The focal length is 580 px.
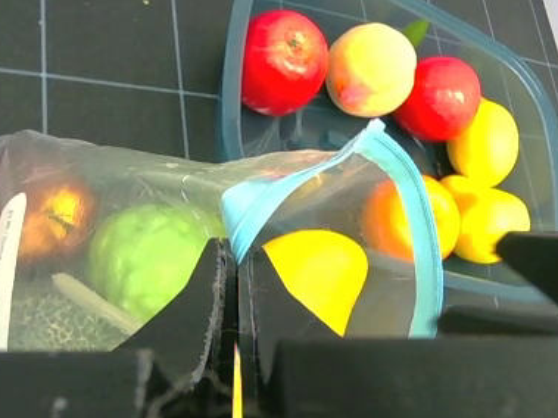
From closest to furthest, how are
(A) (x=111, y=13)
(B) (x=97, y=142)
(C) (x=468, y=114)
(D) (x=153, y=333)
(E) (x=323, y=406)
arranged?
(E) (x=323, y=406)
(D) (x=153, y=333)
(B) (x=97, y=142)
(A) (x=111, y=13)
(C) (x=468, y=114)

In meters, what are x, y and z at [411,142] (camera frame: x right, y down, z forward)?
(0.128, -0.066, 0.568)

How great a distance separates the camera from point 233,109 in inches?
14.61

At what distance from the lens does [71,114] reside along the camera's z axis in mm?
394

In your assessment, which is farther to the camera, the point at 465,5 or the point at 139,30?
the point at 465,5

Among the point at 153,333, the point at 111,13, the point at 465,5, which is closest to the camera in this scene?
the point at 153,333

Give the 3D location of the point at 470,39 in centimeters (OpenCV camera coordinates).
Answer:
(18.2, -16.2, 55.3)

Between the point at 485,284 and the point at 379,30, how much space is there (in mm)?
255

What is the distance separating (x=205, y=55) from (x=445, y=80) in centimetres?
21.5

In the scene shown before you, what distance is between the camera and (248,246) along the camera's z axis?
136 millimetres

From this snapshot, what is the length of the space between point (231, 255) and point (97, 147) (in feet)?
0.910

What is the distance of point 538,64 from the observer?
74.6cm

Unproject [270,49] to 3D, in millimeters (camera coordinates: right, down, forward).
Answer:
(-7, -116, 417)

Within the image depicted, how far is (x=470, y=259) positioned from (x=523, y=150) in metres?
0.136

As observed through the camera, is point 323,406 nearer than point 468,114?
Yes

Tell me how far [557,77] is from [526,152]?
23.7 cm

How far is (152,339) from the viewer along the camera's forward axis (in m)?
0.088

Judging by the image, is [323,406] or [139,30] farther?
[139,30]

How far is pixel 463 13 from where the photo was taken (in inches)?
27.05

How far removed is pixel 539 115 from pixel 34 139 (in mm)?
478

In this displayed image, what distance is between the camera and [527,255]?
26.9cm

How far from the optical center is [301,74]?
1.408ft

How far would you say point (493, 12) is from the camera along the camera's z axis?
2.376ft
